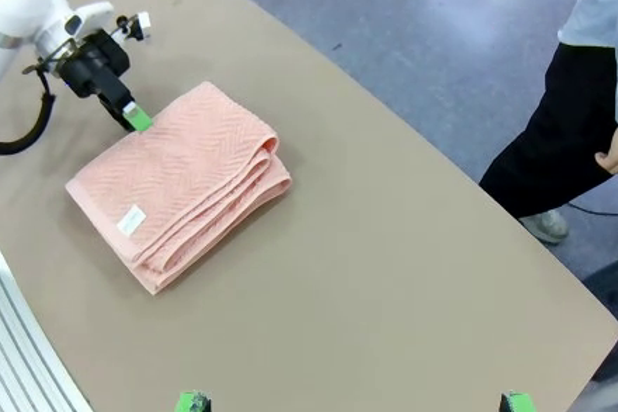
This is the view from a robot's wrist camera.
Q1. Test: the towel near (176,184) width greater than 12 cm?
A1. yes

